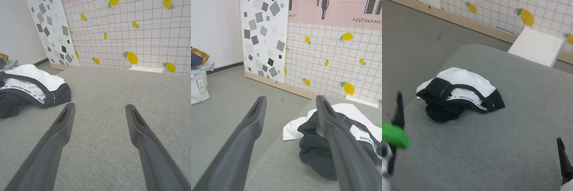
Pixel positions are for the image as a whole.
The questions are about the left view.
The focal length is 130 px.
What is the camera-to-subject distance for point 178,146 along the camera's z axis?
0.580 ft

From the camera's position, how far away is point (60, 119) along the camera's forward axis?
0.089 metres

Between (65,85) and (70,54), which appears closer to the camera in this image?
(65,85)

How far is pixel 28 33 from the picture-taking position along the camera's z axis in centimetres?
175.5

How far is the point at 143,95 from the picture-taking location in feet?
0.936

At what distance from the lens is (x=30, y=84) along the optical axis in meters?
0.336

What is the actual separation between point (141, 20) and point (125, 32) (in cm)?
12.2

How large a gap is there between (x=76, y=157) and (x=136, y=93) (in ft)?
0.607

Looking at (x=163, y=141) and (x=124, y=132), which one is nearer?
(x=163, y=141)

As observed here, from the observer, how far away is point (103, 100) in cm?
30.1

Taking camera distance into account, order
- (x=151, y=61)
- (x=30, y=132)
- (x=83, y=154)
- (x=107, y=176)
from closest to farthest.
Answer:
(x=107, y=176), (x=83, y=154), (x=30, y=132), (x=151, y=61)

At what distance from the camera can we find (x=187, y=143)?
177 mm

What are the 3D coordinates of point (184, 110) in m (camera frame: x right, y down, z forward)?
(0.156, 0.026, 0.227)

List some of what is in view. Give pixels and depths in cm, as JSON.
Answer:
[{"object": "garment", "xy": [23, 87], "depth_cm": 32.5}]

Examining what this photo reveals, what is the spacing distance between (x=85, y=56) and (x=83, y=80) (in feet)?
2.800

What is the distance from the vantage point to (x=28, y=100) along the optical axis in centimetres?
34.6

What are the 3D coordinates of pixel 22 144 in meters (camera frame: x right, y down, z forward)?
(-0.140, 0.095, 0.250)

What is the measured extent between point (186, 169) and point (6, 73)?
1.317ft
